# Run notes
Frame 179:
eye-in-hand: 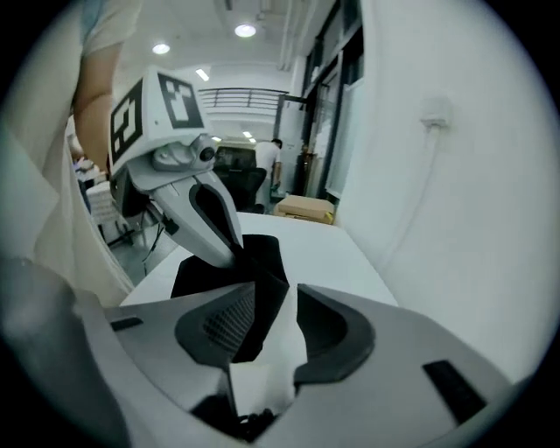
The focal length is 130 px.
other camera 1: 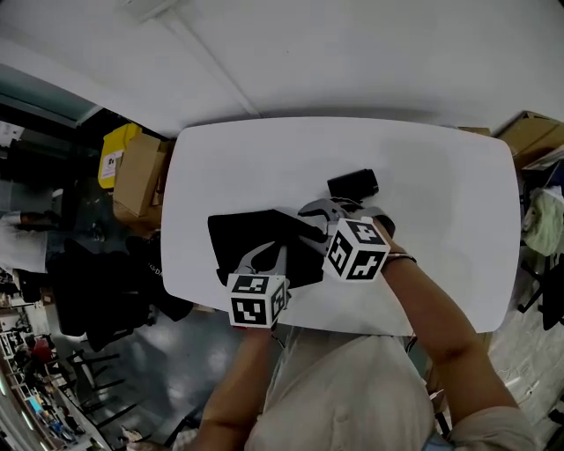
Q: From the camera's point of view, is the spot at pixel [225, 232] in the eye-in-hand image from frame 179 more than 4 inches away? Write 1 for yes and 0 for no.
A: 1
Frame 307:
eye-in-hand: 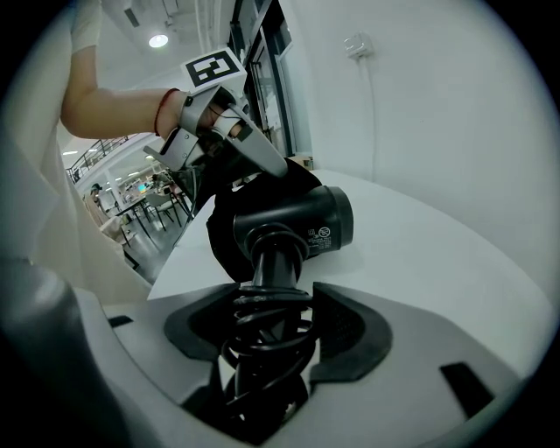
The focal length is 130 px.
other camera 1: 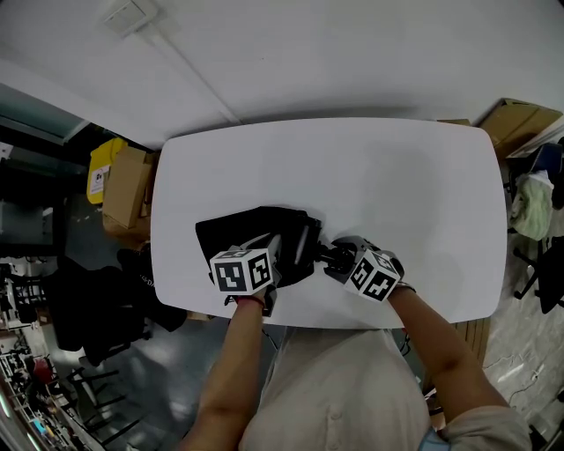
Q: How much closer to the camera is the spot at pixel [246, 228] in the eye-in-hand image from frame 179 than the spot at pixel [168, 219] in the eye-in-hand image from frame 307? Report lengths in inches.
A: 86.0
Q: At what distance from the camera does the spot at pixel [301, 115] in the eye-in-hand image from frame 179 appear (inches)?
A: 104.3
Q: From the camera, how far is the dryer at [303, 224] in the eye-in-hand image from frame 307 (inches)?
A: 5.2
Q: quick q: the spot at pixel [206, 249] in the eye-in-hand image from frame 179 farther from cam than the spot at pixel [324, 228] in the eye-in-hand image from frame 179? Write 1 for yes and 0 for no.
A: 0
